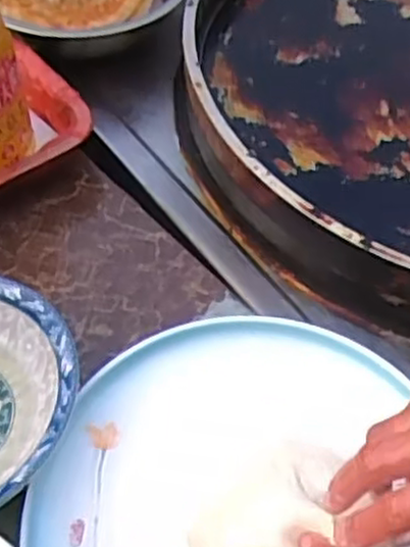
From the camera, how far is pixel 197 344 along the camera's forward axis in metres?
0.507

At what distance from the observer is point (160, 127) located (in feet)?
2.328

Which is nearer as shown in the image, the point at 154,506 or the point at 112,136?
the point at 154,506

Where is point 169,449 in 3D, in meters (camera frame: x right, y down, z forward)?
(-0.022, 0.110, 0.485)

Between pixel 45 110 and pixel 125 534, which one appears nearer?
pixel 125 534

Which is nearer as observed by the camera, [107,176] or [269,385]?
[269,385]

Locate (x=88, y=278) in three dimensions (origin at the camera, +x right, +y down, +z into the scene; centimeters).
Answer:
(-9.0, 0.3, 58.1)

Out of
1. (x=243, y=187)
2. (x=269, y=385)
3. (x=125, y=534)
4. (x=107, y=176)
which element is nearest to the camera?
(x=125, y=534)

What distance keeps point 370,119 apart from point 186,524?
1.290ft

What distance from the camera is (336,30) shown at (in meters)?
0.749

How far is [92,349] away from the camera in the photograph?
0.542 m

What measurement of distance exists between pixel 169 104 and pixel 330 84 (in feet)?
0.515

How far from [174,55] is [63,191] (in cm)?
22.6

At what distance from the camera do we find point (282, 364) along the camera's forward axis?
0.505 meters

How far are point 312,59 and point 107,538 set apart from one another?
1.575 feet

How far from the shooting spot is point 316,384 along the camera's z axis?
50.1 centimetres

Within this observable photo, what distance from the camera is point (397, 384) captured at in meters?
0.493

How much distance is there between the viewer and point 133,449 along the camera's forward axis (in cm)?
48.1

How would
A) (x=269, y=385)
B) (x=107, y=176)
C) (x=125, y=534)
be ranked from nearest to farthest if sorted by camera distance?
(x=125, y=534) → (x=269, y=385) → (x=107, y=176)

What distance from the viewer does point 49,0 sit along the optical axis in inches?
27.78

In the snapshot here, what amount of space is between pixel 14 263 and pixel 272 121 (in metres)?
0.256

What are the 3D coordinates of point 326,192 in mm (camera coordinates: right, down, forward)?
(101, -68, 618)
